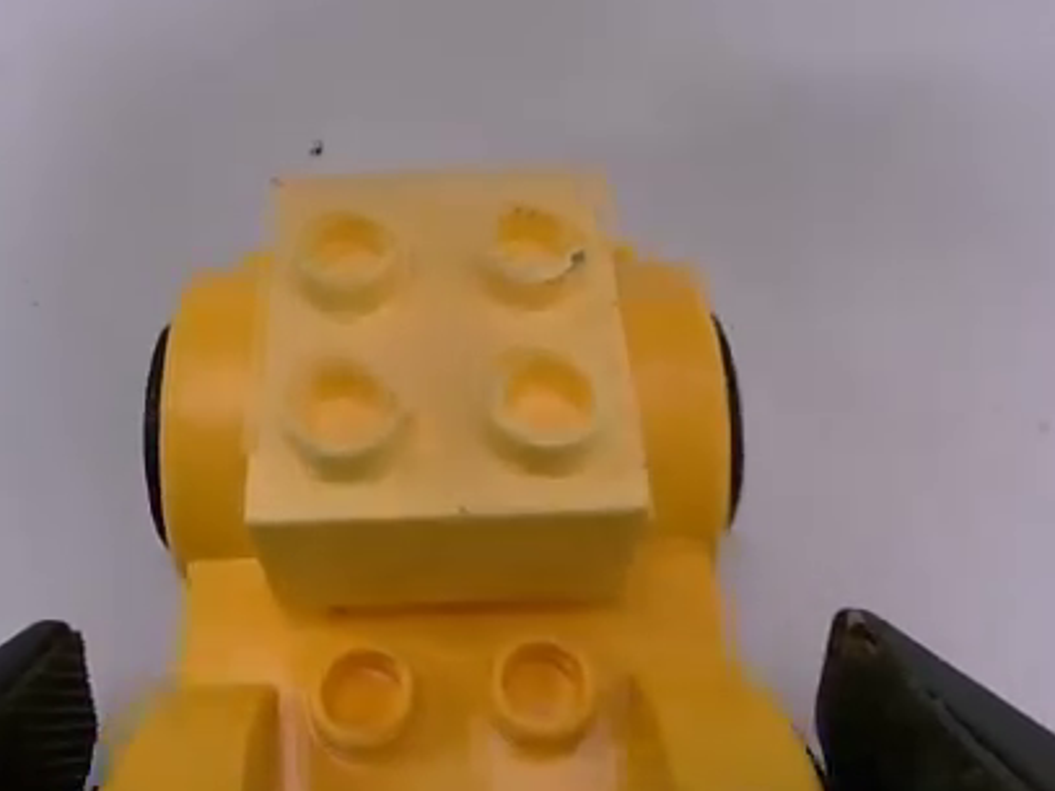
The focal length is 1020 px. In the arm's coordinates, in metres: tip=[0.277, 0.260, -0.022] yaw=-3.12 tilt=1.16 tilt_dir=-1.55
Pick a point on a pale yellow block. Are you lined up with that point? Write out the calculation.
Pale yellow block: pixel (447, 369)
Where the gripper would land if it went straight down: (451, 672)
Gap right in the picture ≈ -0.001 m
Gap up in the picture ≈ 0.017 m
Picture right, in the arm's axes = (cos(yaw), sin(yaw)) = (cos(-3.12), sin(-3.12)) = (-1.000, -0.022)
Picture up, in the arm's axes = (-sin(yaw), cos(yaw)) = (0.022, -1.000)
Move = gap right × picture right + gap up × picture up = -0.001 × (-1.000, -0.022) + 0.017 × (0.022, -1.000) = (0.001, -0.017) m
Goal = tip + move = (0.277, 0.260) + (0.001, -0.017) = (0.278, 0.243) m
Distance to move = √(0.001² + (-0.017)²) = 0.017 m
Lined up (within 0.02 m)? 0.017 < 0.02, so yes
